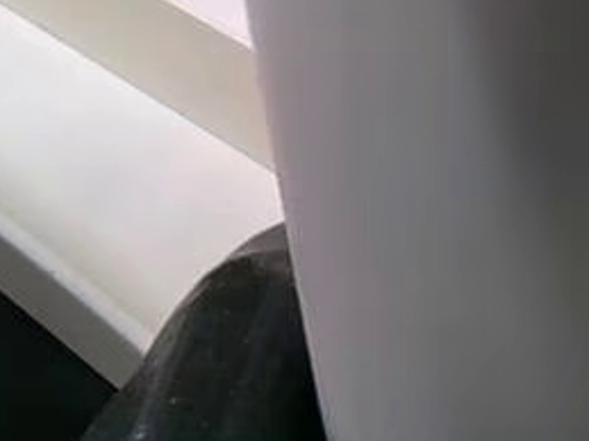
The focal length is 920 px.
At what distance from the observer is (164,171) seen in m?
0.173

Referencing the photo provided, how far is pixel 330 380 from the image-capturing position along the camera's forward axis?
0.062m

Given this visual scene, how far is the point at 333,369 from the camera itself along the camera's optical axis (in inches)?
2.42

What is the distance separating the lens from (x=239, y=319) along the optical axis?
0.219 ft

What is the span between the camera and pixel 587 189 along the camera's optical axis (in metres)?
0.051

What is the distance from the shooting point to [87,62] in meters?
0.202

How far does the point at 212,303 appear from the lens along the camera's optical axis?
69 mm

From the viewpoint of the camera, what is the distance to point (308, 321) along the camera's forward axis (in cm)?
6.3

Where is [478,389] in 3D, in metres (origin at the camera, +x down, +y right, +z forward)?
(0.010, 0.011, 0.053)

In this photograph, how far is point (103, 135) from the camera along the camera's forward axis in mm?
183
